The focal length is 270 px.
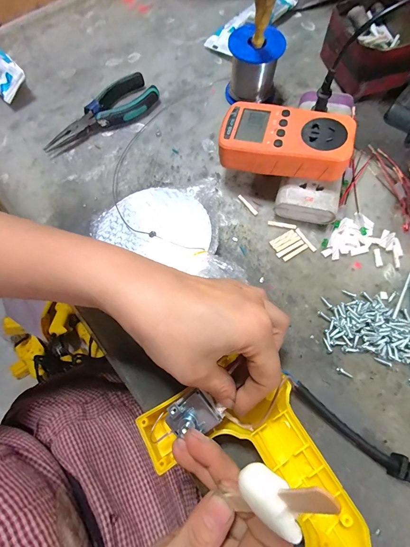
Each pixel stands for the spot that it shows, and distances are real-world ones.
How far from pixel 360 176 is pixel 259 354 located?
272 millimetres

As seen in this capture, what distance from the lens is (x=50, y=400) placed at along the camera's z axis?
1.137 feet

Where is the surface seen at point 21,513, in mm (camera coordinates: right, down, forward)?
(-118, 155, 177)

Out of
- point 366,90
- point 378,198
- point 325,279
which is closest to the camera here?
point 325,279

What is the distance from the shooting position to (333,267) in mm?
284

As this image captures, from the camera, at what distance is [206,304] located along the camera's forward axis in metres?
0.16

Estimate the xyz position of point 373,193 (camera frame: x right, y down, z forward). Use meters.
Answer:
(0.193, -0.092, 0.315)

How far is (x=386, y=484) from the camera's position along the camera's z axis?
0.22 metres

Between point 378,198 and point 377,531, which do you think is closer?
point 377,531

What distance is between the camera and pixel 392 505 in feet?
0.69

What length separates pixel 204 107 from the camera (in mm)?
367

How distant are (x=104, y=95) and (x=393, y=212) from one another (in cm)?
38.0

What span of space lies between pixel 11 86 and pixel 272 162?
355 mm

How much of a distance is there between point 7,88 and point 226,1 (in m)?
0.36

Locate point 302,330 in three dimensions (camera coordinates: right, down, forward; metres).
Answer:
(0.092, 0.054, 0.259)

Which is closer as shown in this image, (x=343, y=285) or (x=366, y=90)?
(x=343, y=285)

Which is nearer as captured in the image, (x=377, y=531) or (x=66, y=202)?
(x=377, y=531)

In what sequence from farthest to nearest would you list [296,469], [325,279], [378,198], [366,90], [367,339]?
[366,90], [378,198], [325,279], [367,339], [296,469]

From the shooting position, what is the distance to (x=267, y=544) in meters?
0.14

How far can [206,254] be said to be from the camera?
10.14 inches

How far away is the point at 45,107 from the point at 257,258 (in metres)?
0.35

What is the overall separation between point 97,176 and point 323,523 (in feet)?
1.26

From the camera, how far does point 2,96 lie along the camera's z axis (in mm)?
365
